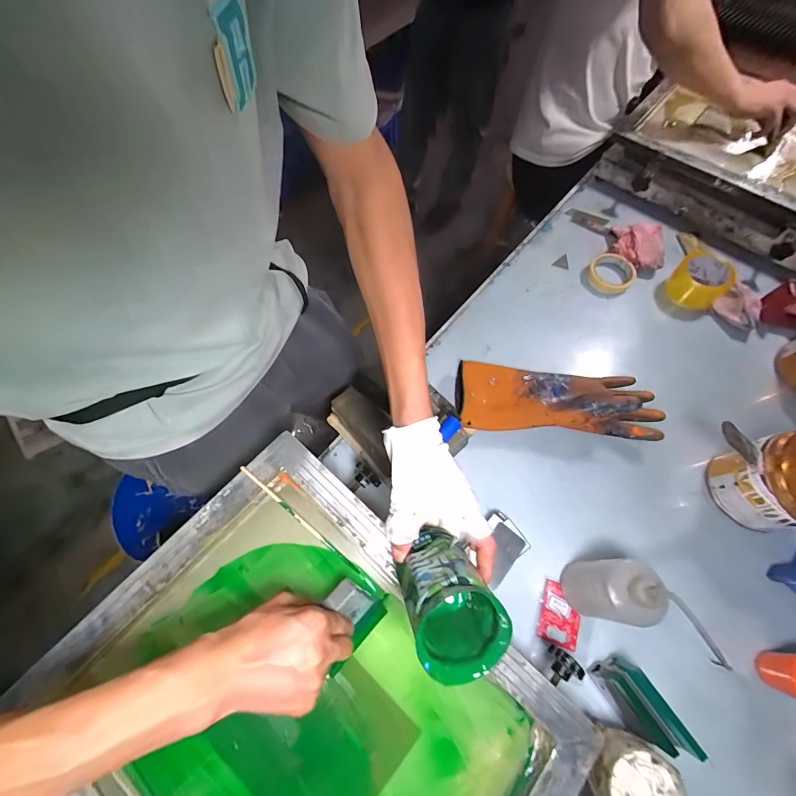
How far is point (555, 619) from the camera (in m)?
0.550
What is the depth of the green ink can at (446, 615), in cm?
33.1
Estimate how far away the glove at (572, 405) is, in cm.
65.3
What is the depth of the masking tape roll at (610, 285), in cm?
80.5
